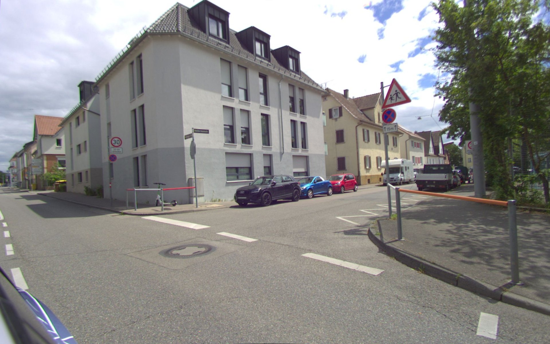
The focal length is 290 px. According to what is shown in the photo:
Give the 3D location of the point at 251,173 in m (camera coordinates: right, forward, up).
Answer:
(-1.31, 19.23, -0.15)

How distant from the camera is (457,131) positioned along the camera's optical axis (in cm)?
2326

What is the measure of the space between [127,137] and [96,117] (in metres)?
12.3

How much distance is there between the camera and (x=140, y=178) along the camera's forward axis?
16.7 m

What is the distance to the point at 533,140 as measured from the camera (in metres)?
8.13

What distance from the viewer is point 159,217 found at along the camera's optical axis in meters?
11.7

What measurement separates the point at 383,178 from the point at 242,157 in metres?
20.4

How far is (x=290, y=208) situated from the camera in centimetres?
1259

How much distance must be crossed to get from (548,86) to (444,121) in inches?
677

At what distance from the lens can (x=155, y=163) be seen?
1518cm

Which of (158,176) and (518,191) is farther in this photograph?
(158,176)

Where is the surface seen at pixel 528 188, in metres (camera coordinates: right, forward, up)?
(7.62, 8.44, -0.49)

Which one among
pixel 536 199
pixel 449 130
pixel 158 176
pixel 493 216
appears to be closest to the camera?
pixel 493 216

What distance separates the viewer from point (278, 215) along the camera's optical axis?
10.7 m

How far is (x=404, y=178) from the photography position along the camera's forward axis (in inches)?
1293

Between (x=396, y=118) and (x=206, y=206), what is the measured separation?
10095mm

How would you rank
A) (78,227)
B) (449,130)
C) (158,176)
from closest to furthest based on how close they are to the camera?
(78,227) < (158,176) < (449,130)

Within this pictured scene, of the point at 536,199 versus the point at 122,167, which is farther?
the point at 122,167

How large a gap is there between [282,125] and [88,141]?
18.5 m

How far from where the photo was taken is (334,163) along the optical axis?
35.3m

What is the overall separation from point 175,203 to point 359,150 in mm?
24980

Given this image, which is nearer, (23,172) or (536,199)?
(536,199)

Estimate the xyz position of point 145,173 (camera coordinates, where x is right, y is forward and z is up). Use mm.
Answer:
(-7270, 16647, -119)
